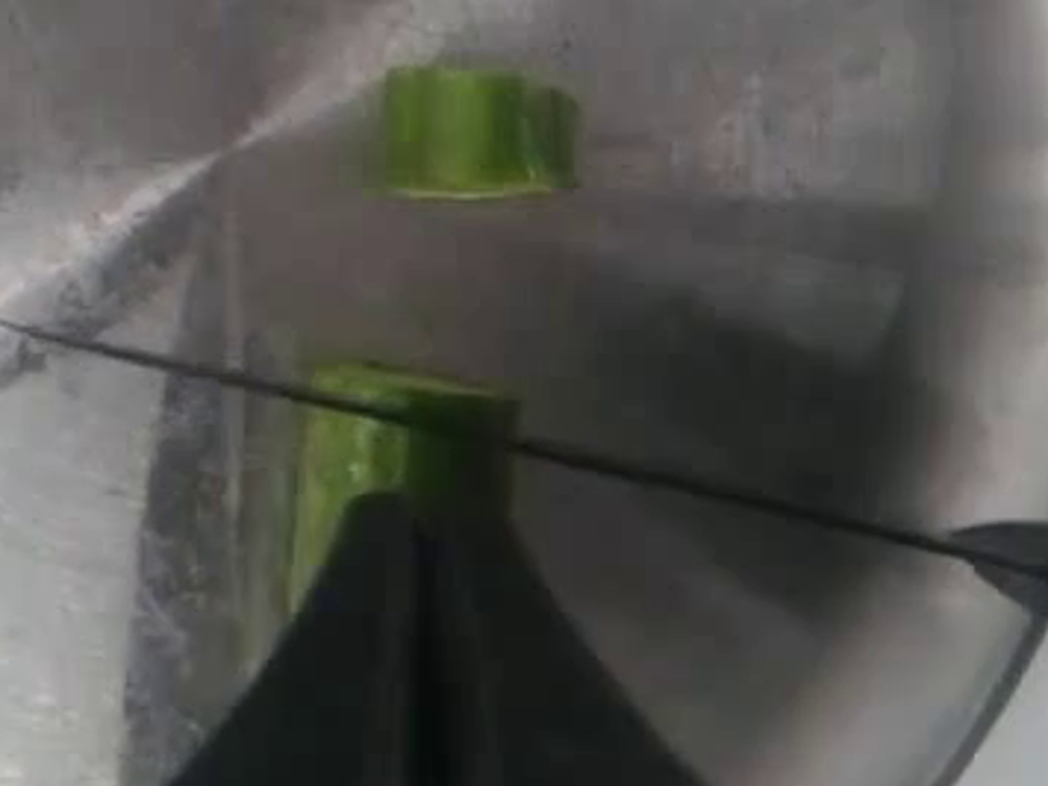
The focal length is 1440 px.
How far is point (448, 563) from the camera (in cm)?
10.2
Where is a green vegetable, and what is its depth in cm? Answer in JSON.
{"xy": [472, 133], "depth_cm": 18.3}
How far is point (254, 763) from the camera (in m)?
0.078
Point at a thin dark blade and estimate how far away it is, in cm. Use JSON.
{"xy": [549, 451], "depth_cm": 19.6}
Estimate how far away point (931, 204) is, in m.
0.210
